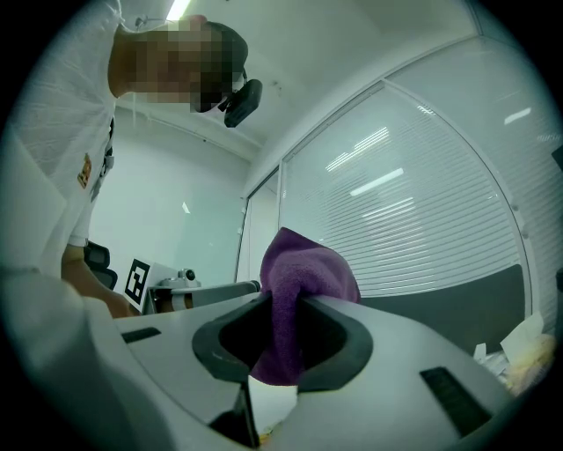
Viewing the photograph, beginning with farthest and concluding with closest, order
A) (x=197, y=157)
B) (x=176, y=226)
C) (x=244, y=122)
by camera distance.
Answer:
(x=244, y=122) → (x=197, y=157) → (x=176, y=226)

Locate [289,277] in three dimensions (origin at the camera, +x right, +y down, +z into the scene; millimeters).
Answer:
(5, 41, 100)

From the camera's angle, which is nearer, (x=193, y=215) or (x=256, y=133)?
(x=193, y=215)

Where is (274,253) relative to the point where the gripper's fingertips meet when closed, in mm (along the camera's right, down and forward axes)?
(-3, -25, 23)

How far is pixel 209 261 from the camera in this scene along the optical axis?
151.8 centimetres

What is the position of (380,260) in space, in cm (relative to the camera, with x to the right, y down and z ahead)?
(38.6, 14.0, 45.3)

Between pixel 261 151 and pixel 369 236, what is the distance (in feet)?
7.90

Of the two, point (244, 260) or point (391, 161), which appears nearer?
point (391, 161)

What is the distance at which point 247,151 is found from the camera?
2456 millimetres

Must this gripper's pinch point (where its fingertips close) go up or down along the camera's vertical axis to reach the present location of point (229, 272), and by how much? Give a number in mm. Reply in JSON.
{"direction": "down", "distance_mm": 556}

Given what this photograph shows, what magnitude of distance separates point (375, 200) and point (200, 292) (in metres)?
0.69

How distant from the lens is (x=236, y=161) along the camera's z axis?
233.1 cm

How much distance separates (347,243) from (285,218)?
0.58 meters

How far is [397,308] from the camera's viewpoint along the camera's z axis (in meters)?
0.32

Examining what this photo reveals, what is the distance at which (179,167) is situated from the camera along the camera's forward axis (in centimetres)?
164.8

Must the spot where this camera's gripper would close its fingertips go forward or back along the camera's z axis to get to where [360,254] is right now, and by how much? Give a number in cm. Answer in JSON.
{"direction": "forward", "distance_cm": 42.7}

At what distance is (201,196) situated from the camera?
5.699 feet

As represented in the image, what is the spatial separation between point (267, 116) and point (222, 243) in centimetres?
230.8

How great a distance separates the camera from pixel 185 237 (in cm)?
145.0

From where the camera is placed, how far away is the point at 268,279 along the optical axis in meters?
0.12

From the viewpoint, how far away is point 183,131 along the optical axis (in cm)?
184.7

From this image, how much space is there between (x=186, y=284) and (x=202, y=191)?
2.02 meters

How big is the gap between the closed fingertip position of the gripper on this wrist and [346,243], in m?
0.59

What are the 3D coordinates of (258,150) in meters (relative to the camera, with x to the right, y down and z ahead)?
(-0.530, -1.559, 2.519)

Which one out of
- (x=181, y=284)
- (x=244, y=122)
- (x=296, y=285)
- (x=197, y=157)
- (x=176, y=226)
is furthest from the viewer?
(x=244, y=122)

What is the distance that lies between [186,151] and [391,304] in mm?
2910

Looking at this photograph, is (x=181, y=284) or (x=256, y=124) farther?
(x=256, y=124)
